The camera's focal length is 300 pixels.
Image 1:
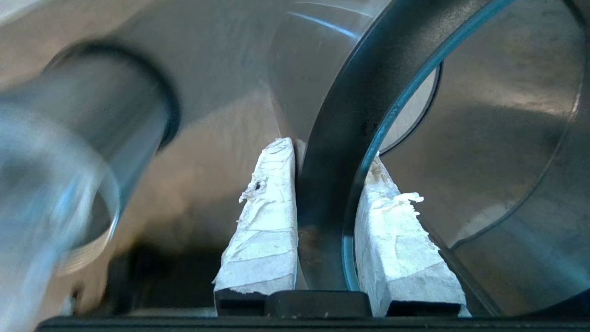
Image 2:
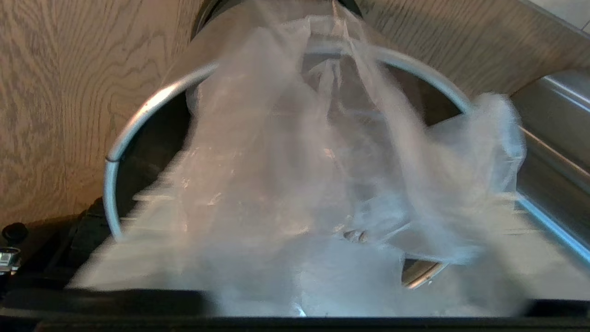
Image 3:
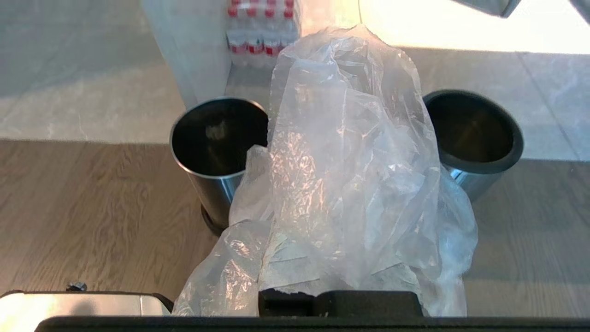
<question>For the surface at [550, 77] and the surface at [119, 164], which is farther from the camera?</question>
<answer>surface at [550, 77]</answer>
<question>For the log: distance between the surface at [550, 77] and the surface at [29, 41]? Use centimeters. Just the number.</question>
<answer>203.8</answer>
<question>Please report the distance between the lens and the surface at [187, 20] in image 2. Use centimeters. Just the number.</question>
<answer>35.2</answer>
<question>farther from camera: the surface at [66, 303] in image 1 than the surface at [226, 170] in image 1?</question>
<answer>Yes</answer>
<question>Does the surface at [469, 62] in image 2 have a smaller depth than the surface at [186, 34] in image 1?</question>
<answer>Yes</answer>
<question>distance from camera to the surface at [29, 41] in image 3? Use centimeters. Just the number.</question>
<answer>119.2</answer>
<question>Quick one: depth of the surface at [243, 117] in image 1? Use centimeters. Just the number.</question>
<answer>61.5</answer>
